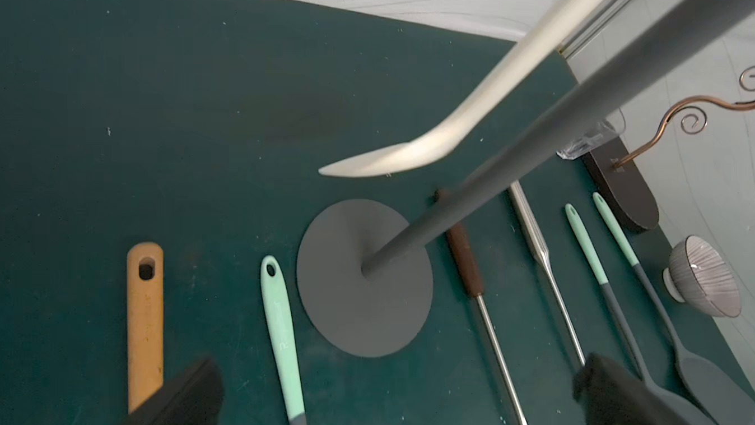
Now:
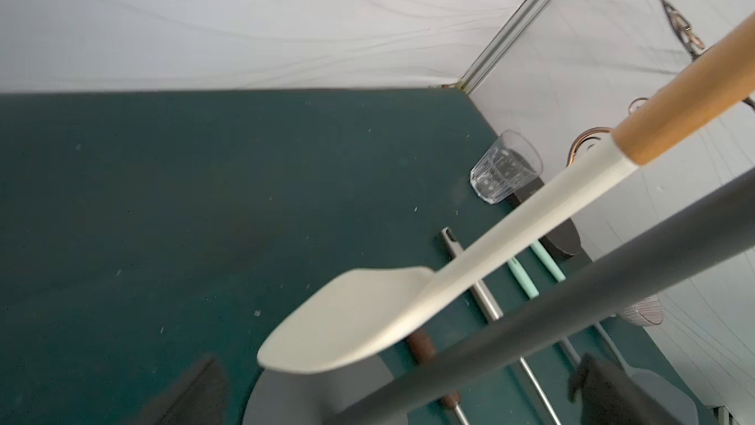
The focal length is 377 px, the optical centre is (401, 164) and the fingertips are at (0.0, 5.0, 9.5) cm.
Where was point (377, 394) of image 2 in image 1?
[400, 235]
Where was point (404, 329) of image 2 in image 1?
[422, 150]
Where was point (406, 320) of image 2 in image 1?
[424, 140]
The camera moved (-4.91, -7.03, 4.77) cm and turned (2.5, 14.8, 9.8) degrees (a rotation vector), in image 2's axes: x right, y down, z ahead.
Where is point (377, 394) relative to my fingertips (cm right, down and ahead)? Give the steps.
Same point in image 1: (400, 235)
Lens distortion: small
With the camera's turn undone = (400, 235) rotated by (-2.5, -14.8, -9.8) degrees = (315, 262)
Parallax in y = 262 − 394 = -132 px
Pixels from centre = 262 − 164 = 98 px
Depth = (focal length × move down − pixels from centre × move ahead) / parallax = (377 × (-7.03) − 98 × 4.77) / (-132) = (-2650.31 − 467.46) / (-132) = -3117.77 / (-132) = 23.6 cm
Right of the camera ≈ -1.5 cm
Down from the camera ≈ 13.5 cm
Offset = (right, down, depth) − fingertips = (-1.5, 13.5, 23.6) − (0.0, 5.0, 9.5) = (-1.5, 8.5, 14.1) cm
Would the fingertips close on that exact spot? no
